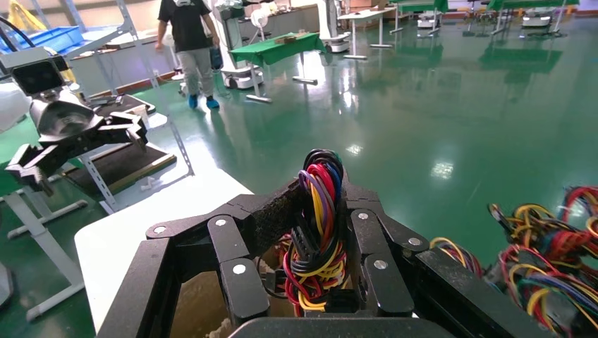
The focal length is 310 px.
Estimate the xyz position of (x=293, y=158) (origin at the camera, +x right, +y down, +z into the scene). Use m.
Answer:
(-0.070, -0.120, 2.728)

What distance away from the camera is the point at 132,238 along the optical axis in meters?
1.05

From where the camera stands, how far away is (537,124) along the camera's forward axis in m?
2.63

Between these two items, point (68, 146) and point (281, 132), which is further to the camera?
point (281, 132)

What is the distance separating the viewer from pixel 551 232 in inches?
12.35

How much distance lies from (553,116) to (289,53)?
3.05 metres

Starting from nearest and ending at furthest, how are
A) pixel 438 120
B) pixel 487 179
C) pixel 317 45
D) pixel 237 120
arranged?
pixel 487 179 < pixel 438 120 < pixel 237 120 < pixel 317 45

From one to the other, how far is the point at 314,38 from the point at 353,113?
167.9cm

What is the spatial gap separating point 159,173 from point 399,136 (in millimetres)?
2040

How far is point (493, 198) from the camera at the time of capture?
197.5 cm

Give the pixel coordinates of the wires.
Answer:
(317, 210)

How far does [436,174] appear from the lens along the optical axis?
2276mm

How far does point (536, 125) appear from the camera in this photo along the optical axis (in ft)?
8.60

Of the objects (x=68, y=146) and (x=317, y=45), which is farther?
(x=317, y=45)

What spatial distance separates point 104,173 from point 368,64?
4.20 metres

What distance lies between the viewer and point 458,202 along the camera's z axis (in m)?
2.00

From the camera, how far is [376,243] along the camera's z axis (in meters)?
0.10

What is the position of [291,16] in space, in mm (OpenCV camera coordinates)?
(-206, -3193, 6264)
